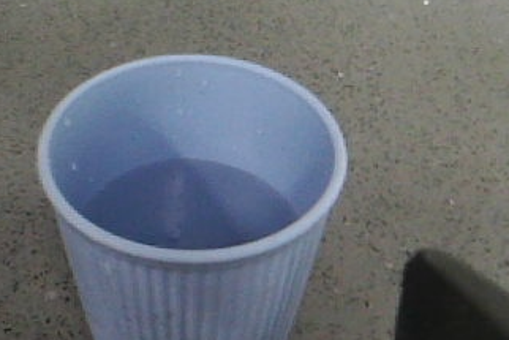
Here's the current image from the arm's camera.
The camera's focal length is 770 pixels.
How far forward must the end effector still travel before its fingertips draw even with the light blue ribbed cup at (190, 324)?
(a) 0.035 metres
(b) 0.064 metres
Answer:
(b)
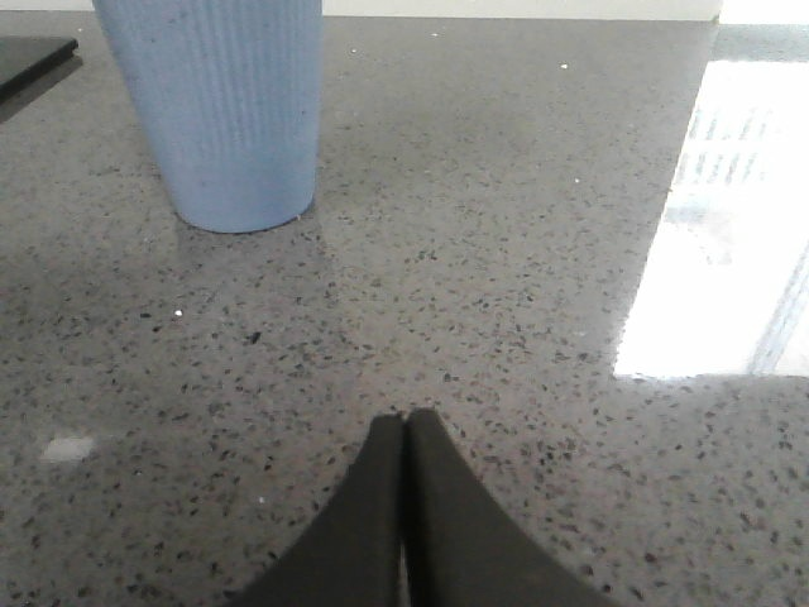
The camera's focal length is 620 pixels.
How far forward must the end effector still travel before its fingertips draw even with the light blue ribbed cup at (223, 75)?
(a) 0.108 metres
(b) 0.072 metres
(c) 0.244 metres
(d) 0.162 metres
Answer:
(a)
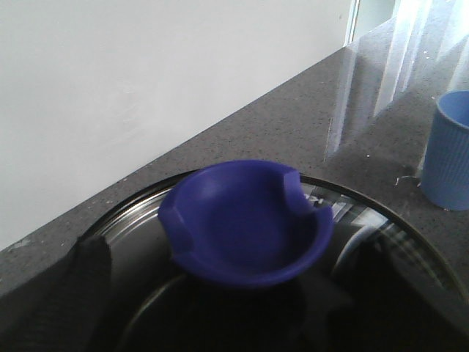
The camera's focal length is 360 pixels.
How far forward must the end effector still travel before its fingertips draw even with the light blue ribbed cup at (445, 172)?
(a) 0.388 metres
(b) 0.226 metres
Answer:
(b)
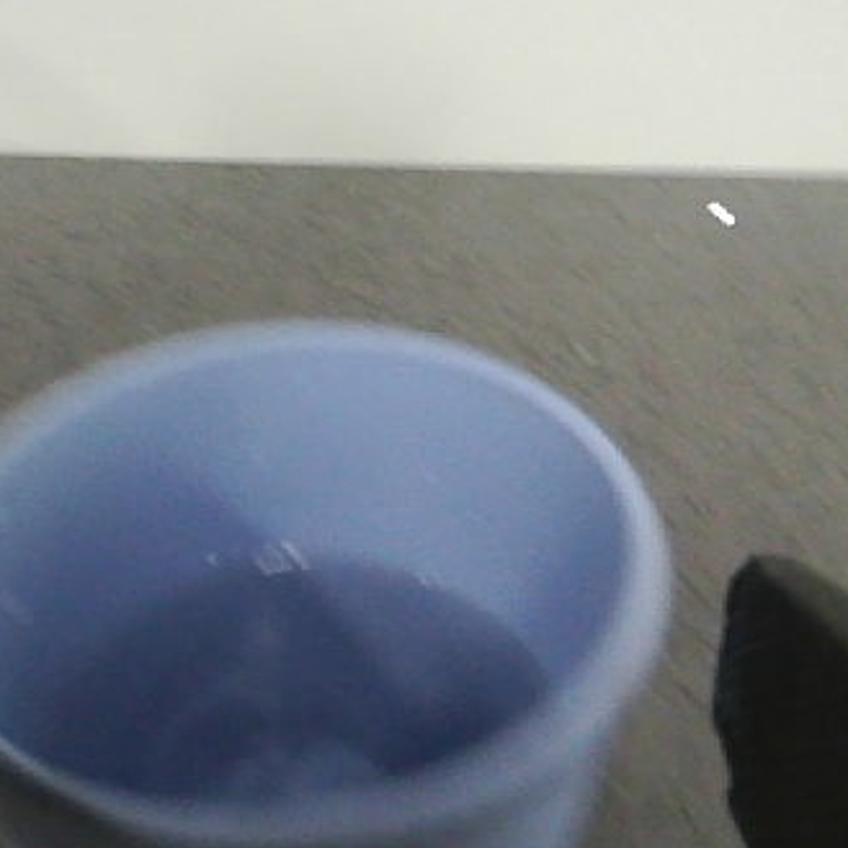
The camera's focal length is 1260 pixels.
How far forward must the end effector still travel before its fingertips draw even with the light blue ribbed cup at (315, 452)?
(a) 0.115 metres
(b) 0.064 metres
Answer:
(b)
